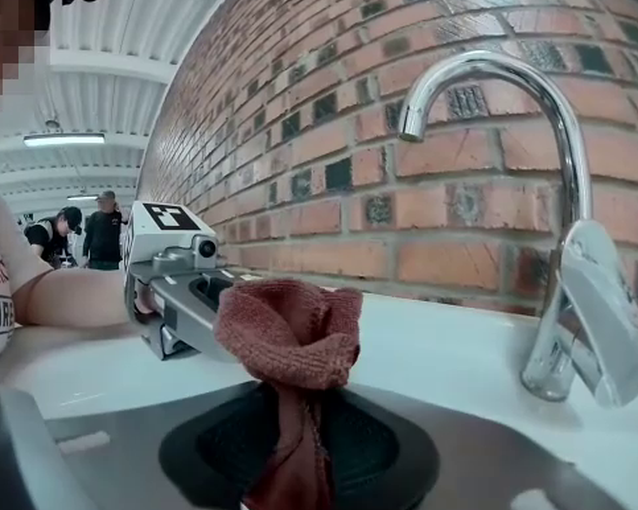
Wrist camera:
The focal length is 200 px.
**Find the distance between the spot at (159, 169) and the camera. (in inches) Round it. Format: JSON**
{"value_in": 49}

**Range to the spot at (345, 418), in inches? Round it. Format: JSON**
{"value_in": 3}

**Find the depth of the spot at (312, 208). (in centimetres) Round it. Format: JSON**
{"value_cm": 32}

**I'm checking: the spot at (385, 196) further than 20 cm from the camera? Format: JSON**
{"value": true}

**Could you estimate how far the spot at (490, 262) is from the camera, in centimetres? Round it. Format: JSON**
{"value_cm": 17}

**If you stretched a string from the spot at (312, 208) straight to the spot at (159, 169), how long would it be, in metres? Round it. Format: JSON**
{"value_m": 1.63}

